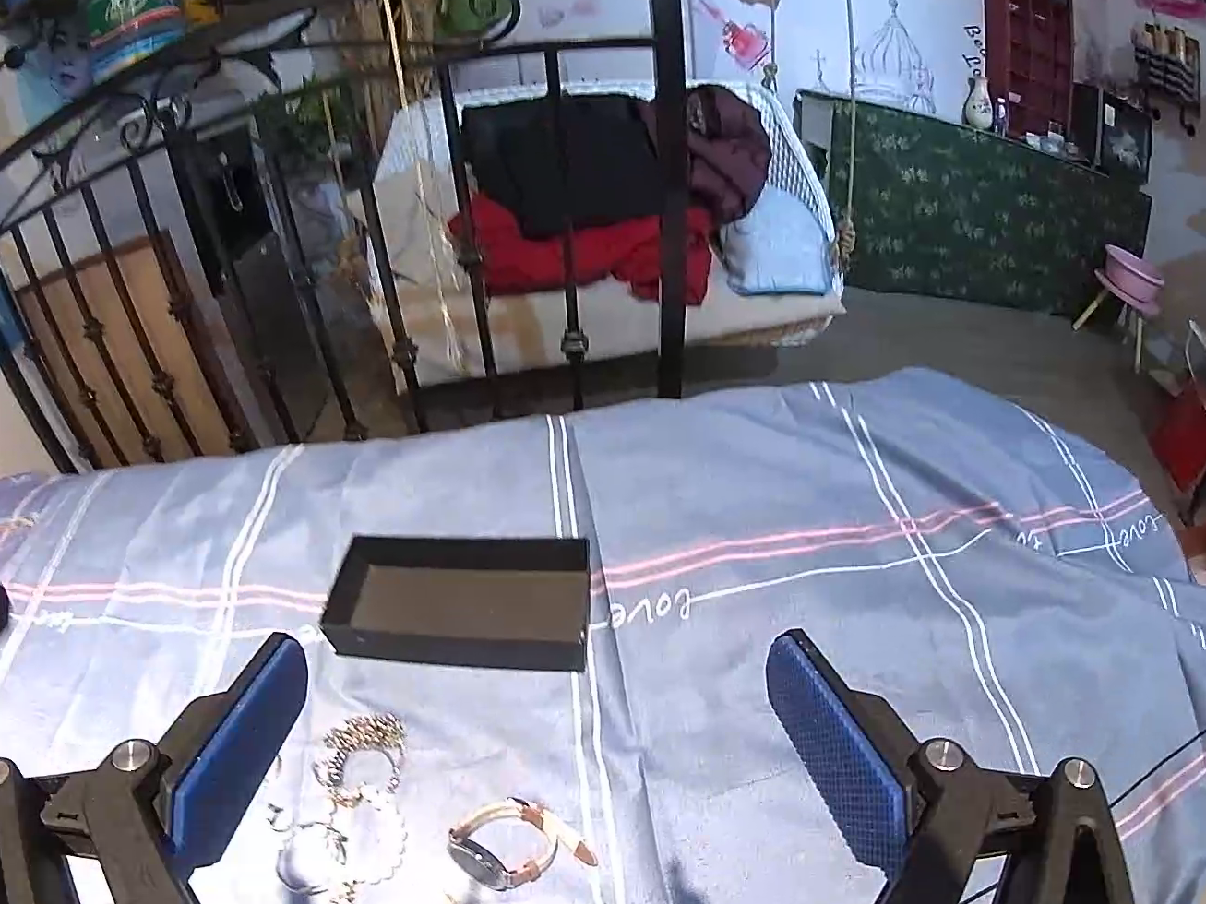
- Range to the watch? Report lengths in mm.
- Approximately 294 millimetres
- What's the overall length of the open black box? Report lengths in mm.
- Approximately 207 millimetres
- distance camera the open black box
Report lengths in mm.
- Approximately 445 millimetres
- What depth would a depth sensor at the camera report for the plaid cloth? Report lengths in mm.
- Approximately 427 millimetres
